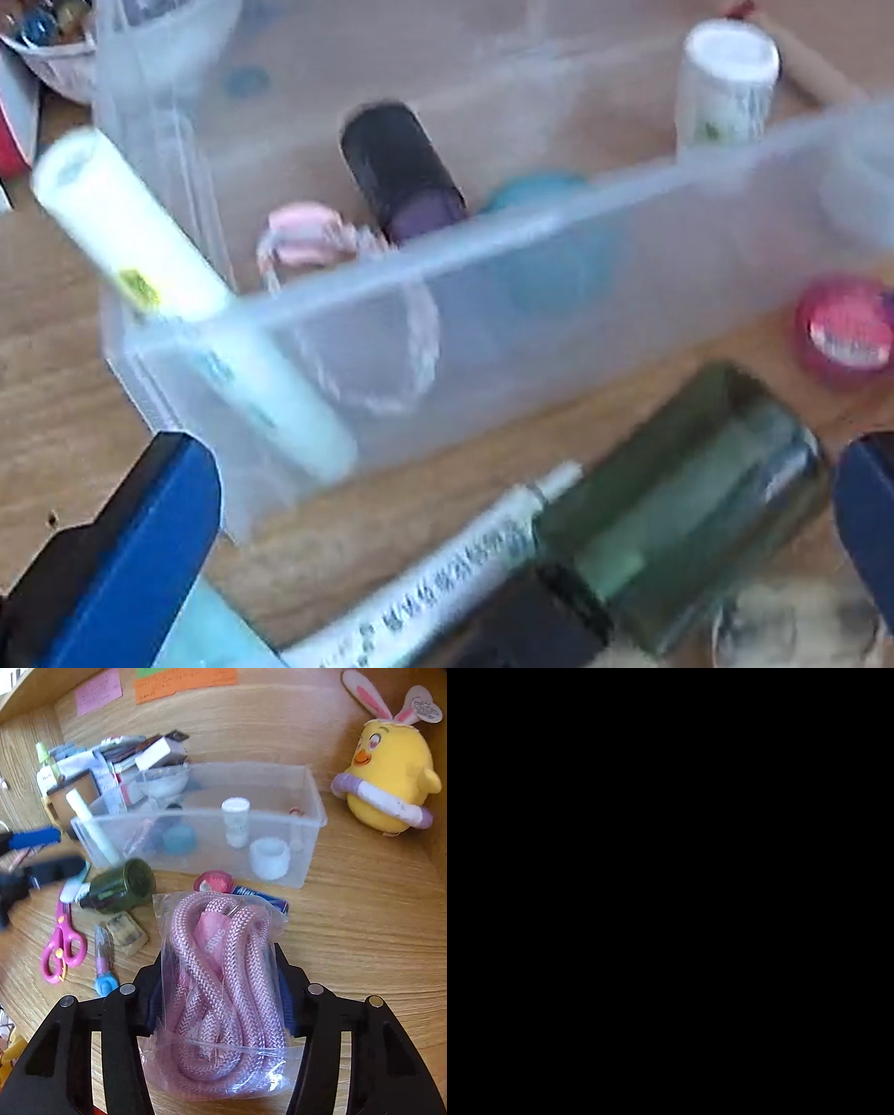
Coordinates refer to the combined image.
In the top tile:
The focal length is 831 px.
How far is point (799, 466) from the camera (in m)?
0.149
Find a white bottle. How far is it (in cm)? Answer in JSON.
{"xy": [722, 84], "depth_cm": 23.5}
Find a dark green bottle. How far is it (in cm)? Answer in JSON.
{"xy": [685, 505], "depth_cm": 14.6}
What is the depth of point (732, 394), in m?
0.156
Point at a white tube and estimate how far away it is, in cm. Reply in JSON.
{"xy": [436, 593], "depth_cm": 16.3}
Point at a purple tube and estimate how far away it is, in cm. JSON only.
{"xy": [401, 176], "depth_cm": 23.5}
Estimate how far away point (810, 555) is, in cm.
17.9
